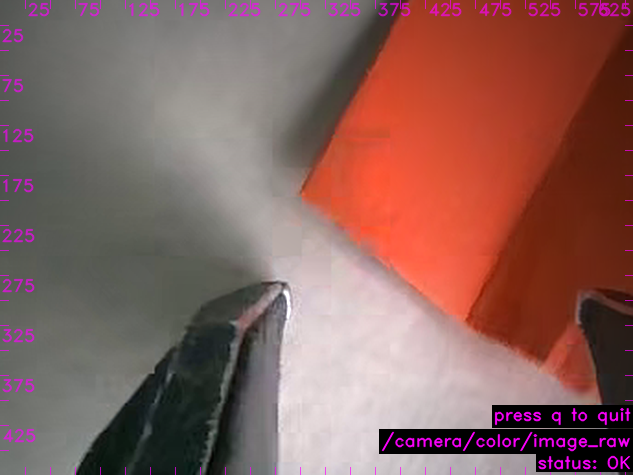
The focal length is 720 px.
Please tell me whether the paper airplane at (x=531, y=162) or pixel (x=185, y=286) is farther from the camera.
the paper airplane at (x=531, y=162)
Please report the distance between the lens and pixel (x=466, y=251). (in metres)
approximately 0.128 meters
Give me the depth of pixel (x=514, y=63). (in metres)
approximately 0.139 meters
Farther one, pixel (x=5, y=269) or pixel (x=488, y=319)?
pixel (x=488, y=319)
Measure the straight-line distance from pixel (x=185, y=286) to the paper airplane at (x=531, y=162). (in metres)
approximately 0.073 meters
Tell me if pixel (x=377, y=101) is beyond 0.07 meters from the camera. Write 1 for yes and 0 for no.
1
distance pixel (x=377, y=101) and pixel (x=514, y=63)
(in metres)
approximately 0.035 meters
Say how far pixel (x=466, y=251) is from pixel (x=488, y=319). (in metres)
approximately 0.013 meters
